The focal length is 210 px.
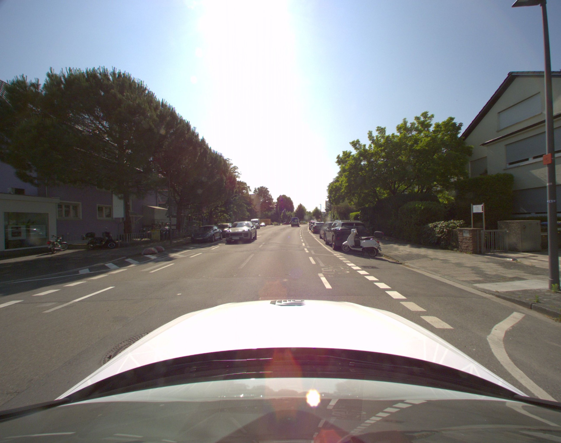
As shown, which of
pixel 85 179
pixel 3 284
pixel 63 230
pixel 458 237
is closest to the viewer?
pixel 3 284

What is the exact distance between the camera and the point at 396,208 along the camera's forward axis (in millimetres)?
14158

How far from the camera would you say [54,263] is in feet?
30.5

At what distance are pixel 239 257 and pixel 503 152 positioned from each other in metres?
16.8

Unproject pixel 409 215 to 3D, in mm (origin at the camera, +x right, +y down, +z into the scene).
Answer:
(7641, -312, 12864)

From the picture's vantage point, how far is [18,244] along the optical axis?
1396 centimetres

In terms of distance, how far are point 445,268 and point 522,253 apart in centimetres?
416

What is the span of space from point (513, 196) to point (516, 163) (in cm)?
186

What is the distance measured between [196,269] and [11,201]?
47.5 ft

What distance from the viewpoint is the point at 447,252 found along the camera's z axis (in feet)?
29.0

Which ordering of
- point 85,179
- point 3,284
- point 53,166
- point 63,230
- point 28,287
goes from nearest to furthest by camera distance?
point 28,287 → point 3,284 → point 53,166 → point 85,179 → point 63,230

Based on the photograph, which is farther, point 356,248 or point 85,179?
point 85,179

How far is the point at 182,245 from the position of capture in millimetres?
16230

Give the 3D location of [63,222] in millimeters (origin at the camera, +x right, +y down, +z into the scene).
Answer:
(-17075, 207, 16213)

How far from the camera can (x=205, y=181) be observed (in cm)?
2029

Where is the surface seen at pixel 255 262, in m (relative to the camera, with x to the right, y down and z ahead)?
(-1.11, 1.58, 8.06)

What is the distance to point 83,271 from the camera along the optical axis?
749cm

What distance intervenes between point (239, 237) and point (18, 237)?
13.2 meters

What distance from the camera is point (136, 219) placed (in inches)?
954

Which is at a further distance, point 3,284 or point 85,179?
point 85,179

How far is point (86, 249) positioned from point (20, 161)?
654 cm

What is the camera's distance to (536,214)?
11.4 m

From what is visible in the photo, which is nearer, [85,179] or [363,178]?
[85,179]
